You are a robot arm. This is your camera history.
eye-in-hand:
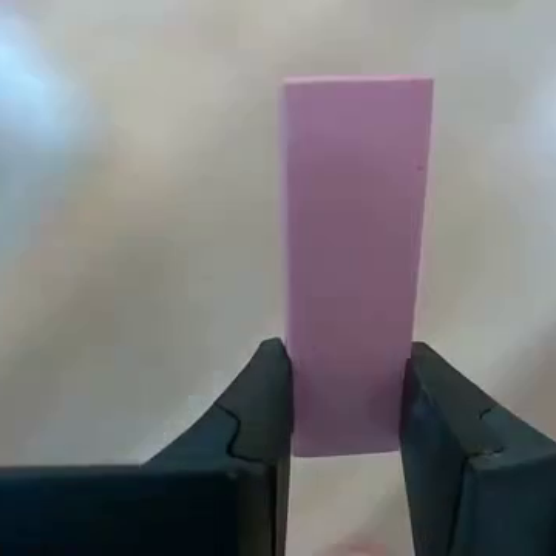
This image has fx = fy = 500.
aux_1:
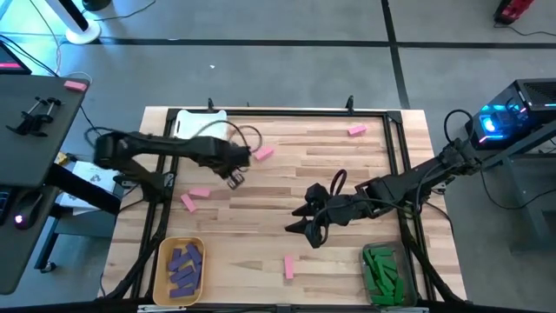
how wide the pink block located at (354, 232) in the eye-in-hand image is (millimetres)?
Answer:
Approximately 23 mm
